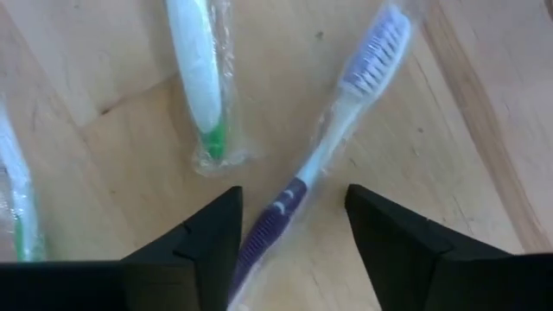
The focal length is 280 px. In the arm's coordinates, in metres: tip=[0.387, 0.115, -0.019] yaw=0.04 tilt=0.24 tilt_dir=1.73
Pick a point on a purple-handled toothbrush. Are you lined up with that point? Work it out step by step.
Purple-handled toothbrush: at (328, 155)
Going straight down, the gripper lands at: (302, 200)
Gap right in the picture ≈ 0.008 m
Gap up in the picture ≈ 0.020 m
Picture right, in the arm's axes = (cos(yaw), sin(yaw)) = (cos(0.04), sin(0.04)) = (0.999, 0.040)
Picture up, in the arm's axes = (-sin(yaw), cos(yaw)) = (-0.040, 0.999)
Move = gap right * picture right + gap up * picture up = 0.008 * (0.999, 0.040) + 0.020 * (-0.040, 0.999) = (0.007, 0.020) m
New position = tip + move = (0.387, 0.115) + (0.007, 0.020) = (0.394, 0.135) m
Length of the move = sqrt(0.007^2 + 0.020^2) = 0.021 m
Lined up (within 0.02 m)? 0.021 >= 0.02, so no
